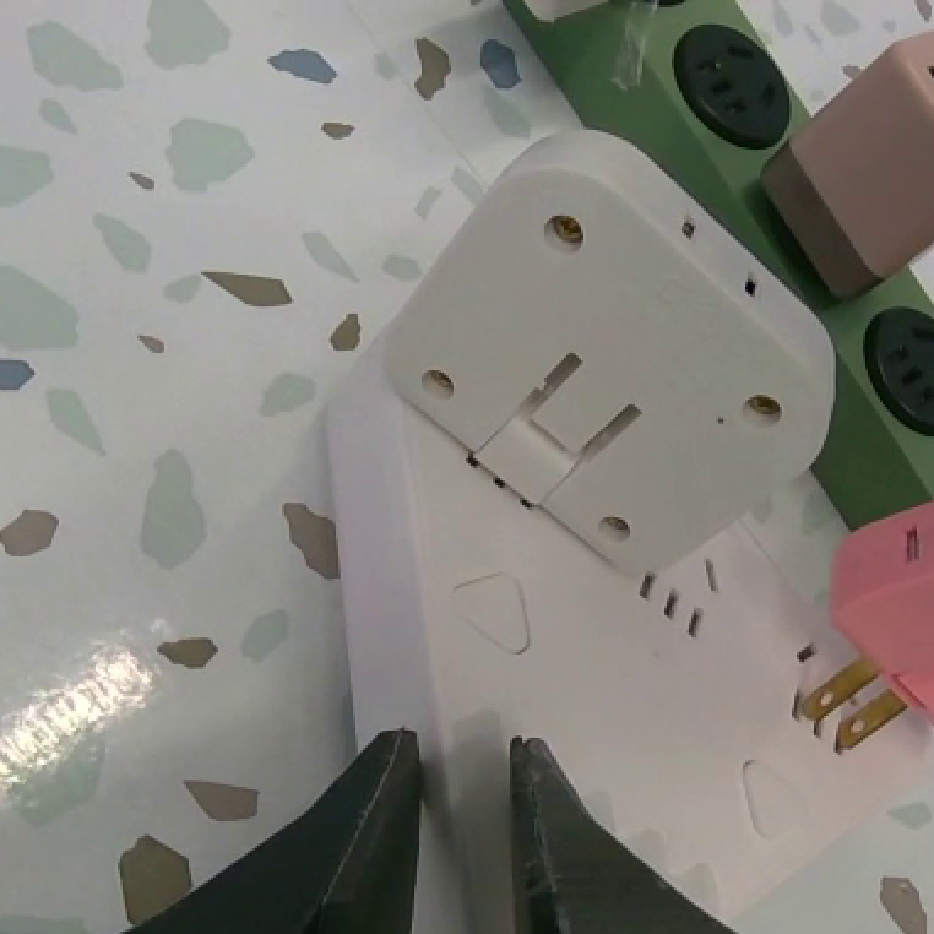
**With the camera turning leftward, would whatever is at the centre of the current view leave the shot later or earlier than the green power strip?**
Later

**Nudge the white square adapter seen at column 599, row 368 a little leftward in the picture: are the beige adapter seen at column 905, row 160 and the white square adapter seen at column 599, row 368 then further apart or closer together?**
Further apart

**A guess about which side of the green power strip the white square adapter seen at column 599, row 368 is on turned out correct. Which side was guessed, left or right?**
Left

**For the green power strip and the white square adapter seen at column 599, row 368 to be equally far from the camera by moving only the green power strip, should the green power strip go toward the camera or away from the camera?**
Toward the camera

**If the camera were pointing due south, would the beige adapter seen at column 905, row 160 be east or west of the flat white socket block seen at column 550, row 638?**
West

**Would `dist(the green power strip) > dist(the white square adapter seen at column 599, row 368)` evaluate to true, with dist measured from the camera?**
Yes

